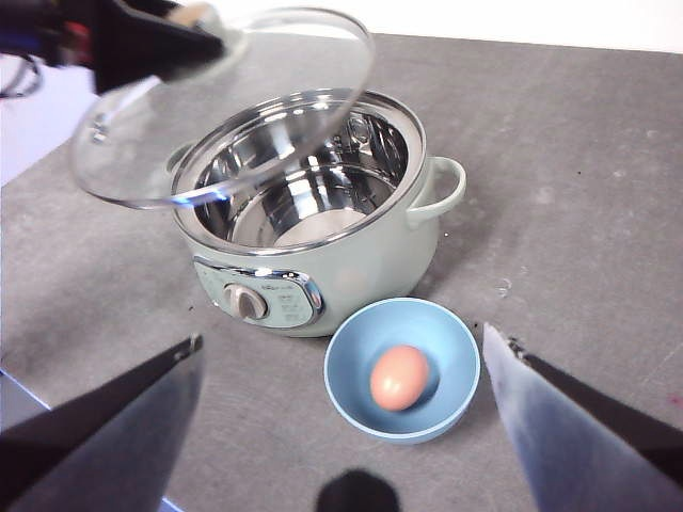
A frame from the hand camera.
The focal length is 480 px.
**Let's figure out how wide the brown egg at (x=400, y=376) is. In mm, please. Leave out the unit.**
42

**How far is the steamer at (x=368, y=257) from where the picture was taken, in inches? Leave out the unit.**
15

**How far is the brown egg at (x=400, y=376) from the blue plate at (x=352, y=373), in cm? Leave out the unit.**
4

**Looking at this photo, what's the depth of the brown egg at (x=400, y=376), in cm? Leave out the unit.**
38

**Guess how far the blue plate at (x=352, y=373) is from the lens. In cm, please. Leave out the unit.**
40

